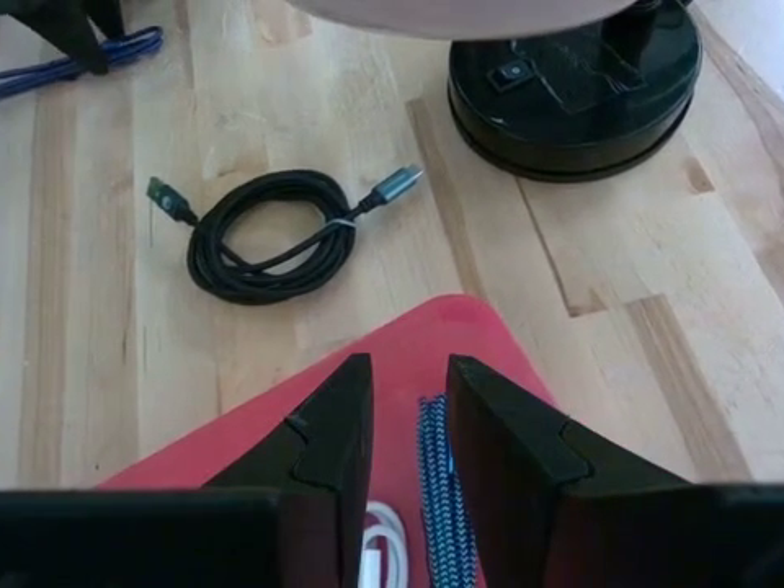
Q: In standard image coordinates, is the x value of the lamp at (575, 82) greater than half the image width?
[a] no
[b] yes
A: [b] yes
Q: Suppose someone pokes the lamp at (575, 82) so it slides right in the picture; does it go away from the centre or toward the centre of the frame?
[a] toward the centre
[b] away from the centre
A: [b] away from the centre
